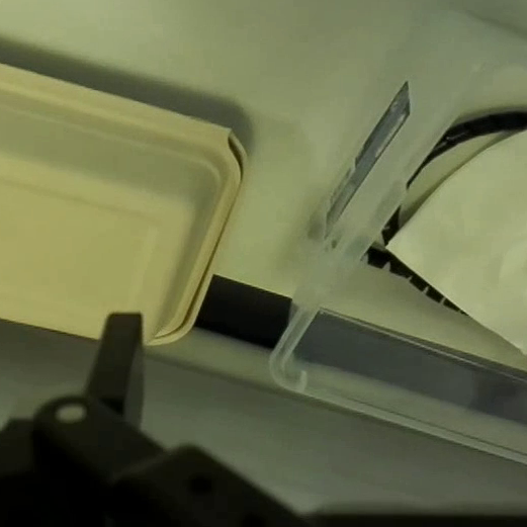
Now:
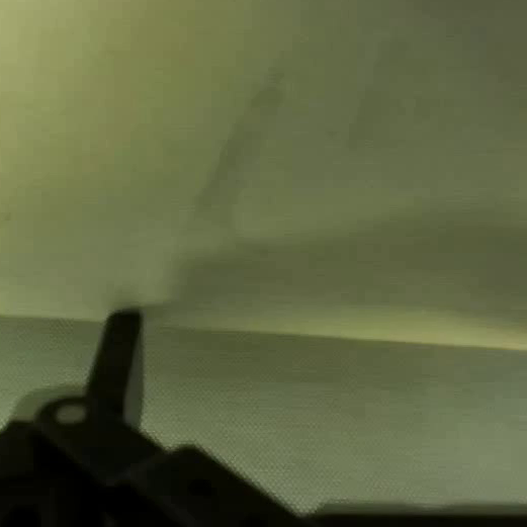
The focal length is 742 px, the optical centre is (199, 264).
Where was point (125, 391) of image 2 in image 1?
on the gripper
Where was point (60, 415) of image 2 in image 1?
on the gripper
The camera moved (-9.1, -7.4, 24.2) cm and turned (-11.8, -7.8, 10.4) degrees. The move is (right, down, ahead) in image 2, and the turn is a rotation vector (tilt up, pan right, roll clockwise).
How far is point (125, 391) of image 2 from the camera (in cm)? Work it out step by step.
Match in image 1: it moves with the camera, so can't triangulate
Estimated depth ≈ 12.8 cm
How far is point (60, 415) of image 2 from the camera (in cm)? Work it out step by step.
Match in image 1: it moves with the camera, so can't triangulate
Estimated depth ≈ 11.4 cm
